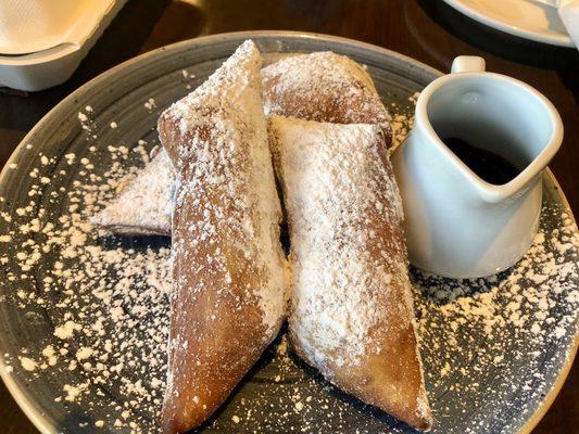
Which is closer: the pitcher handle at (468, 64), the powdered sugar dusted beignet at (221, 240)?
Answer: the powdered sugar dusted beignet
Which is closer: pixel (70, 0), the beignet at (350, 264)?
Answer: the beignet at (350, 264)
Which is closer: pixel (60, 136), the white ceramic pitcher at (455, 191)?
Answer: the white ceramic pitcher at (455, 191)
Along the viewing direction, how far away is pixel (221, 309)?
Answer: 29.1 centimetres
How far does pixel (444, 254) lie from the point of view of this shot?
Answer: 32.3 centimetres
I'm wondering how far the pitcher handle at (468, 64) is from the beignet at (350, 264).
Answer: 10.5 centimetres
